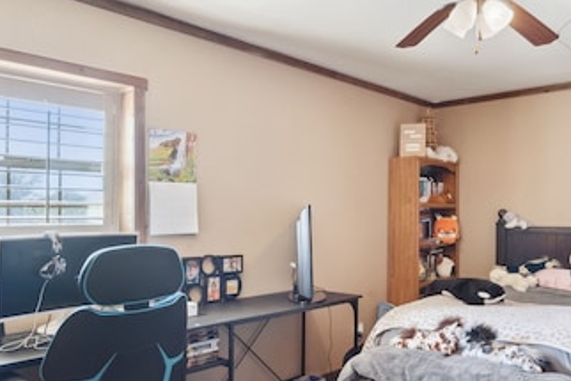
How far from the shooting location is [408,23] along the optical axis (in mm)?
3226

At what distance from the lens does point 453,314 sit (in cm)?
305

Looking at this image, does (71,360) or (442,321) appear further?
(442,321)

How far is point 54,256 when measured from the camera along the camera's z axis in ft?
8.58

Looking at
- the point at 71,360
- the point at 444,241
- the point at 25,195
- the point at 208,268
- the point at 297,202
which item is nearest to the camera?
the point at 71,360

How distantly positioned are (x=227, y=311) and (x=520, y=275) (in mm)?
2481

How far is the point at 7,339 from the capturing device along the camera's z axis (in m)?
2.63

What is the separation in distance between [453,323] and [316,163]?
1806 mm

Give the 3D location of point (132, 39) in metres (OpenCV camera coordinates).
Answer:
(-0.84, -0.85, 3.24)

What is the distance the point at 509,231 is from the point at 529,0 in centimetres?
249

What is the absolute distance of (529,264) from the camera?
436 centimetres

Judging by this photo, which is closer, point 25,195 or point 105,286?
point 105,286

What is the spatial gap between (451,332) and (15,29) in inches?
105

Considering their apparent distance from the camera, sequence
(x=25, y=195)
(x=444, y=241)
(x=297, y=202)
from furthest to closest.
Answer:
(x=444, y=241)
(x=297, y=202)
(x=25, y=195)

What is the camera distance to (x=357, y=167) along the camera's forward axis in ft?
15.1

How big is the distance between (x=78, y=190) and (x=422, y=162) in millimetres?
2867

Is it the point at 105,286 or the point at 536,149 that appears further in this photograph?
the point at 536,149

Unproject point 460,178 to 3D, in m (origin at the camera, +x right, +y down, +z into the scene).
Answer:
(1.77, -0.12, 5.19)

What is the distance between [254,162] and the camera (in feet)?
12.5

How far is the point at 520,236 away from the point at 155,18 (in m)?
3.48

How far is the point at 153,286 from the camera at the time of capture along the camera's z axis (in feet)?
7.11

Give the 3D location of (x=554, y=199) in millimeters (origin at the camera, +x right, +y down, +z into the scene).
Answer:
(2404, 78, 4465)

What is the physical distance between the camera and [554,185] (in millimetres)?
4470
